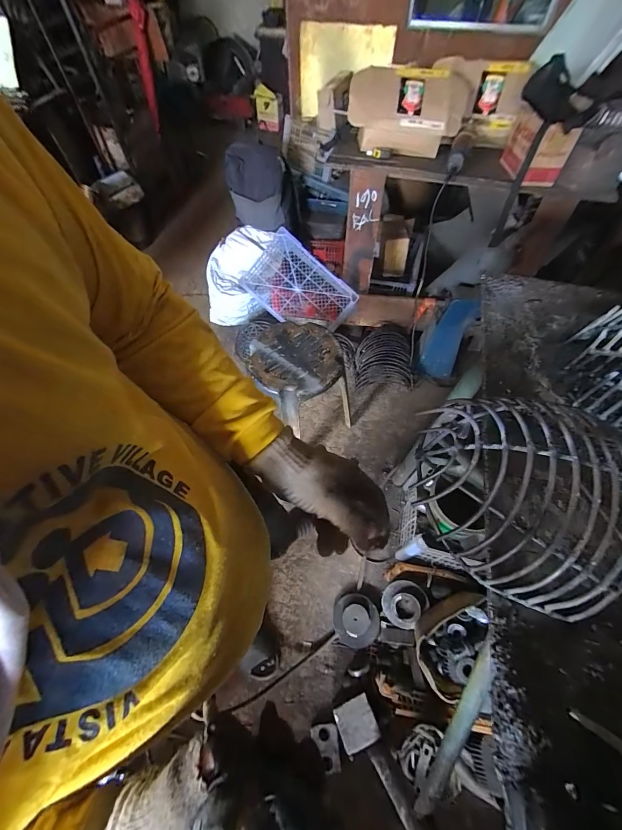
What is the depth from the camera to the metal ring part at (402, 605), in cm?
100.6
